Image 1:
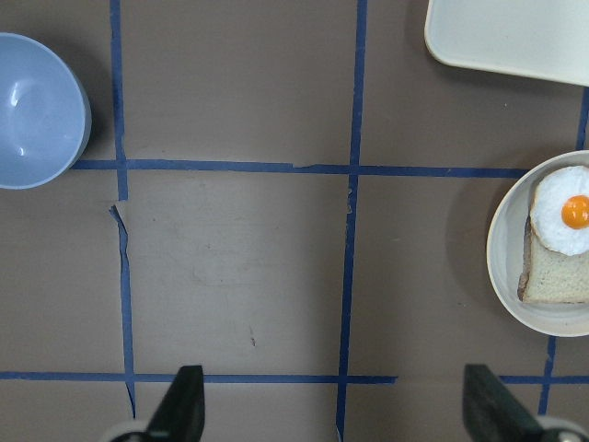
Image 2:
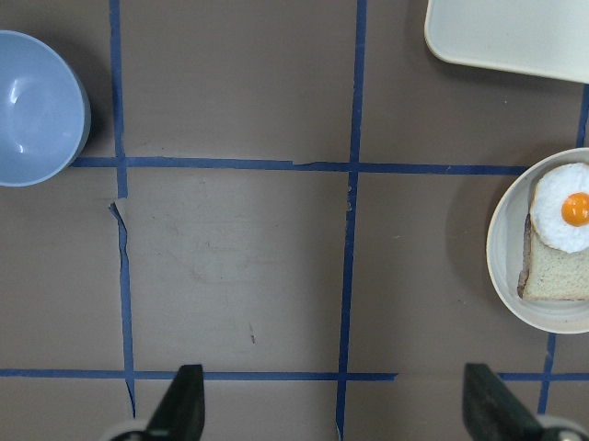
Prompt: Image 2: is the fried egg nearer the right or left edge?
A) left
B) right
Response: B)

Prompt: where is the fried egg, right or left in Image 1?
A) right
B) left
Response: A)

